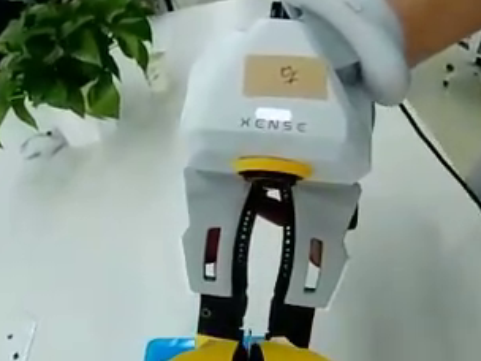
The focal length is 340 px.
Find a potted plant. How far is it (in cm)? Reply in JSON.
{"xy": [54, 59], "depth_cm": 43.2}
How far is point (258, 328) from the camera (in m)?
0.306
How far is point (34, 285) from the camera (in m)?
0.382
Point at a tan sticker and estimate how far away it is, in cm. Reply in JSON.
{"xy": [272, 75], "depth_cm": 9.6}
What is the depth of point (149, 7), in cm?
52.9
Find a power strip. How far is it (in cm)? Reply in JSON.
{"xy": [11, 341], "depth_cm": 31.9}
